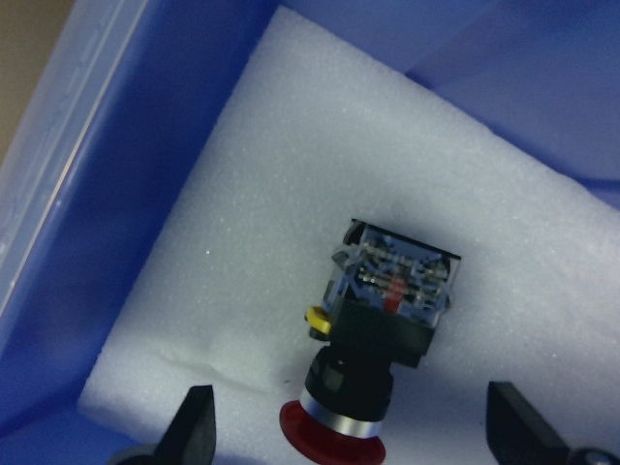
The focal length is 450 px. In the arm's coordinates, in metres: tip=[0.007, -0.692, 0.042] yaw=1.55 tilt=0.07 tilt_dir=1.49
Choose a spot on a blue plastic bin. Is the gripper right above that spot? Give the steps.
Blue plastic bin: pixel (140, 77)
Where the gripper would land: (347, 395)
Offset right in the picture: about -0.059 m
Offset up in the picture: about 0.106 m
Picture right, in the arm's axes = (cos(yaw), sin(yaw)) = (cos(1.55), sin(1.55)) = (0.021, 1.000)
Picture up, in the arm's axes = (-sin(yaw), cos(yaw)) = (-1.000, 0.021)
Move = offset right * picture right + offset up * picture up = -0.059 * (0.021, 1.000) + 0.106 * (-1.000, 0.021) = (-0.107, -0.057) m
Goal = tip + move = (0.007, -0.692) + (-0.107, -0.057) = (-0.100, -0.749) m
Length of the move = sqrt((-0.107)^2 + (-0.057)^2) = 0.121 m
Lined up (within 0.02 m)? 0.121 >= 0.02, so no
